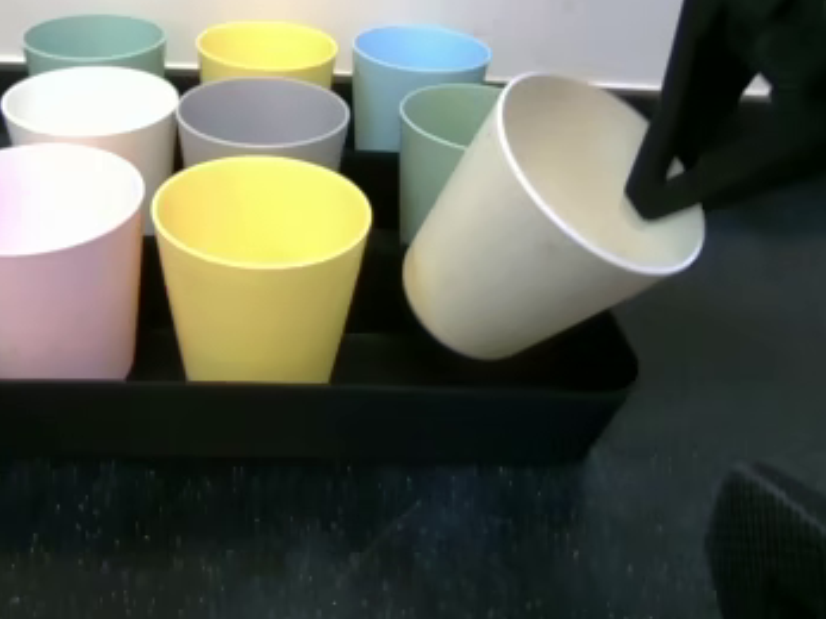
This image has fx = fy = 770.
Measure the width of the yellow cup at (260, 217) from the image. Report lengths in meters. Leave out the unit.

0.063

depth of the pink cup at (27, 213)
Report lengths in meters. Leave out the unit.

0.285

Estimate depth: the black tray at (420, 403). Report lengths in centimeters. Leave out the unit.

25.8

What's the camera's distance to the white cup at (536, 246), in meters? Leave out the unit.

0.226

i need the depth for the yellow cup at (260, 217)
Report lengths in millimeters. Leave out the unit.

293

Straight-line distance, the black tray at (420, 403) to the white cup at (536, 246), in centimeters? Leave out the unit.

6.8

